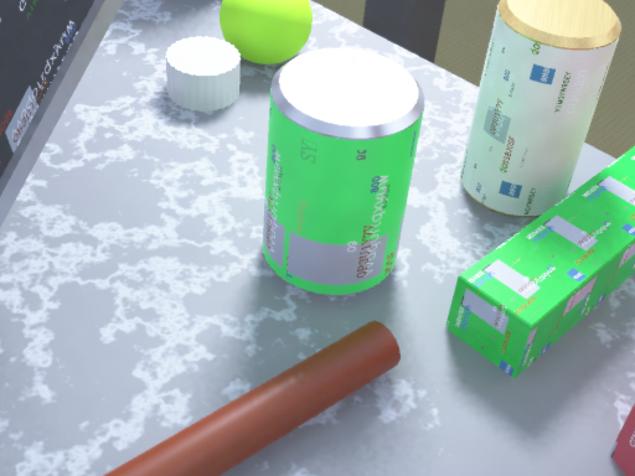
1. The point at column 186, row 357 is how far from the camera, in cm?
About 45.8 cm.
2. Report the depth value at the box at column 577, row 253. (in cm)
About 47.7 cm.
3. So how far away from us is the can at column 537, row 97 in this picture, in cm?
About 49.6 cm.
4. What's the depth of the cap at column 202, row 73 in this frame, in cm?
About 59.4 cm.
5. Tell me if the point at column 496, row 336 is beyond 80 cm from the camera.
Nope.
